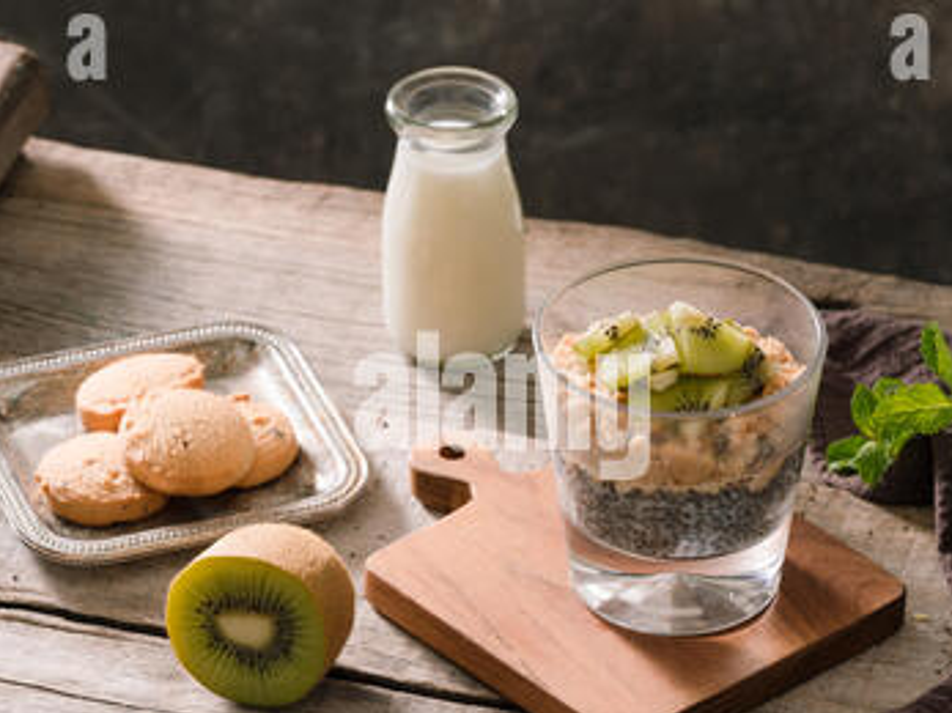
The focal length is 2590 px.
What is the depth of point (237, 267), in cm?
101.4
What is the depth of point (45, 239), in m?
1.034
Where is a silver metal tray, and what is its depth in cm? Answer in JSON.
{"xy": [50, 418], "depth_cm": 91.3}
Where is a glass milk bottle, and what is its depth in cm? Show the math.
Position in the image: (454, 218)
Edges: (451, 67), (454, 355)
Apparent size = sqrt((454 - 451)^2 + (355 - 67)^2) = 288 px
Actual size ≈ 10.3 cm
Distance = focal length * actual size / apparent size = 2590 * 10.3 / 288 = 92.6 cm
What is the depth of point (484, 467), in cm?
87.9
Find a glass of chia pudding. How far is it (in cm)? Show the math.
Position in the image: (679, 437)
Edges: (673, 634), (681, 259)
Apparent size = sqrt((681 - 673)^2 + (634 - 259)^2) = 375 px
Actual size ≈ 11.4 cm
Distance = focal length * actual size / apparent size = 2590 * 11.4 / 375 = 78.7 cm
